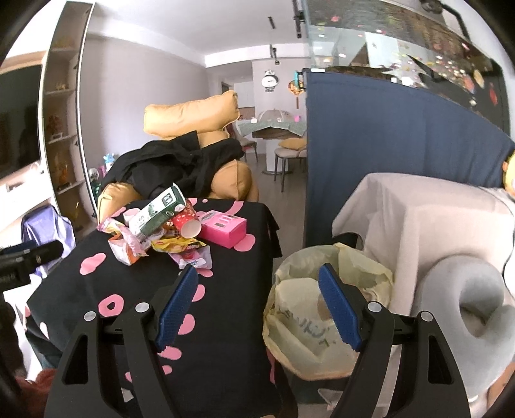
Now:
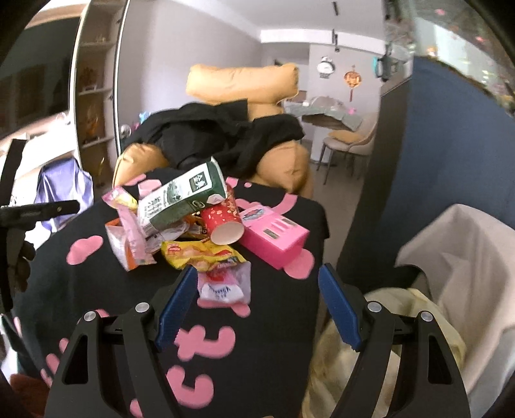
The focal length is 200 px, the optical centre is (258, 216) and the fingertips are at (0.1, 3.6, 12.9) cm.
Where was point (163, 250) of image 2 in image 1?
[153, 245]
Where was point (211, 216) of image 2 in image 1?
[178, 219]
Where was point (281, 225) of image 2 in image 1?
[226, 219]
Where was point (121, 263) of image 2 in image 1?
[124, 262]
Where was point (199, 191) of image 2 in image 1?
[169, 205]
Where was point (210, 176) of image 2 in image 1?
[174, 194]
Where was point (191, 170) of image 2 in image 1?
[161, 194]
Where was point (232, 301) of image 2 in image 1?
[199, 267]
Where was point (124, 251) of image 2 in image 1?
[125, 252]
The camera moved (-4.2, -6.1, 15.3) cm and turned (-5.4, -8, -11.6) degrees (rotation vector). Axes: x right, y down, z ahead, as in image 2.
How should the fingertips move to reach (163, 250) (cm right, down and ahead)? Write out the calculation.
Same point in image 1: (153, 245)
Lens distortion: significant, but it mostly cancels in the depth
Corrected for the turn = (153, 245) rotated by (5.4, 8, 11.6) degrees = (185, 207)
Shift in y = 207 - 250 = -43 px
Pixels from centre = 207 - 216 = -9 px
Depth = (focal length * move down - pixels from centre * move ahead) / shift = (200 * (-6.1) - (-9) * 15.3) / (-43) = (-1220 - (-137.7)) / (-43) = -1082.3 / (-43) = 25.2 cm
Right of the camera: about -13.1 cm
Down from the camera: about 4.8 cm
From the fingertips = (right, down, depth) - fingertips = (-13.1, 4.8, 25.2) - (0.1, 3.6, 12.9) = (-13.2, 1.2, 12.3) cm
Between the fingers? no
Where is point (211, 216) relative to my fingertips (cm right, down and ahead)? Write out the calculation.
Same point in image 1: (178, 219)
Lens distortion: small
Corrected for the turn = (178, 219) rotated by (5.4, 8, 11.6) degrees = (211, 188)
Shift in y = 188 - 216 = -28 px
Pixels from centre = 188 - 216 = -28 px
Depth = (focal length * move down - pixels from centre * move ahead) / shift = (200 * (-6.1) - (-28) * 15.3) / (-28) = (-1220 - (-428.4)) / (-28) = -791.6 / (-28) = 28.3 cm
Right of the camera = (x - centre x) * depth / focal length = (211 - 258) * 28.3 / 200 = -6.7 cm
Down from the camera = (y - centre y) * depth / focal length = (216 - 216) * 28.3 / 200 = 0.0 cm
From the fingertips = (right, down, depth) - fingertips = (-6.7, 0.0, 28.3) - (0.1, 3.6, 12.9) = (-6.8, -3.6, 15.4) cm
Between the fingers? no
